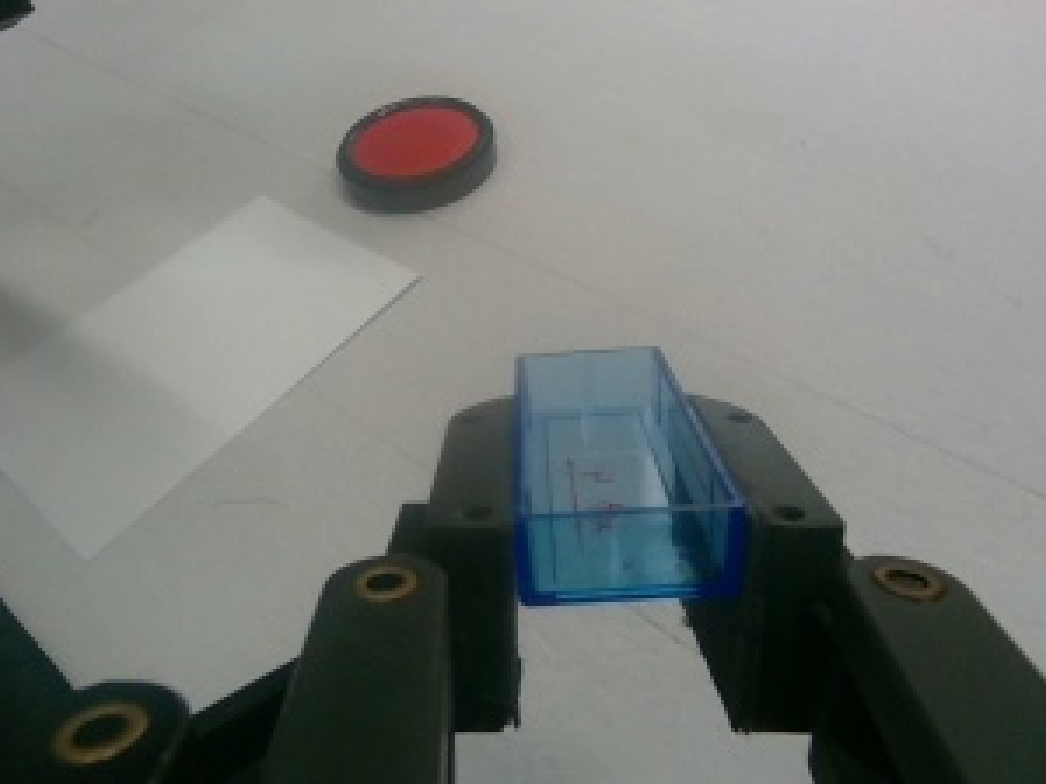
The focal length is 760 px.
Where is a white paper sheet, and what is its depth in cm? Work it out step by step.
Pixel: (117, 407)
Endpoints: (19, 482), (317, 227)
Apparent size = sqrt((317 - 19)^2 + (482 - 227)^2) = 392 px
Physical size: about 14.4 cm
Distance = focal length * physical size / apparent size = 760 * 14.4 / 392 = 27.9 cm
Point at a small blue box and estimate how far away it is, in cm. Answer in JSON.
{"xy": [631, 523], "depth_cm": 7.9}
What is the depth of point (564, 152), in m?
0.330
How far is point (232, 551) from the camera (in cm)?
22.4
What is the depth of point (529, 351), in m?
0.260
